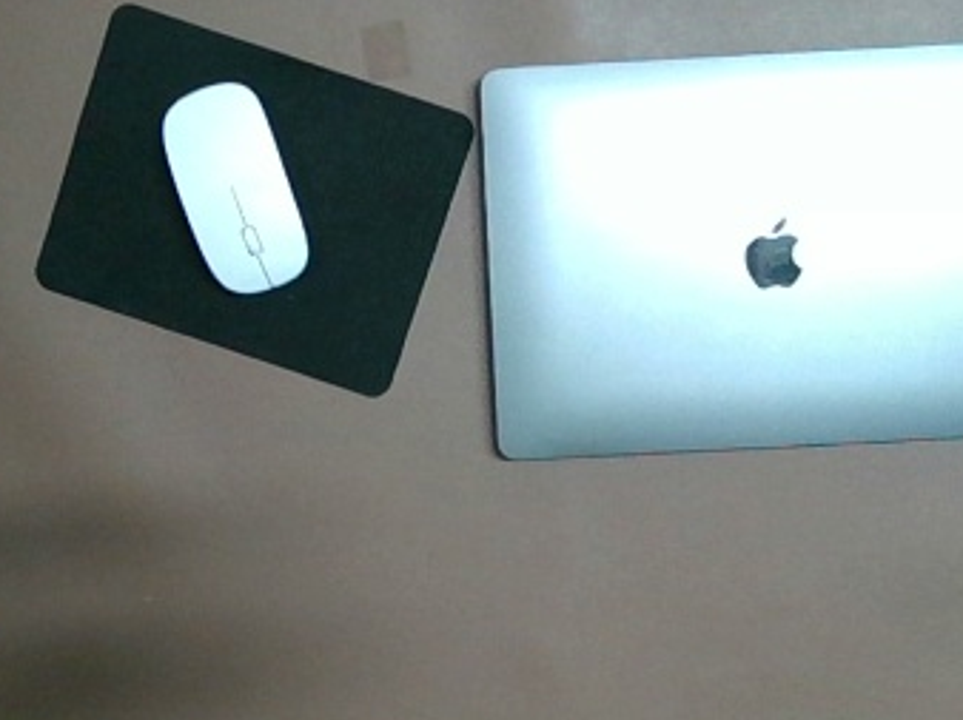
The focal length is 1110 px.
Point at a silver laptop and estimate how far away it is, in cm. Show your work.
Position in the image: (779, 251)
Opposite edges: (763, 57), (783, 446)
Size in pixels = √((783 - 763)² + (446 - 57)²) = 390 px
Actual size ≈ 20.9 cm
Distance from the camera = focal length · actual size / size in pixels = 1110 · 20.9 / 390 = 59.5 cm
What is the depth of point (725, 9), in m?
0.584
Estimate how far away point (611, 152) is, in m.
0.588
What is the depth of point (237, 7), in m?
0.591
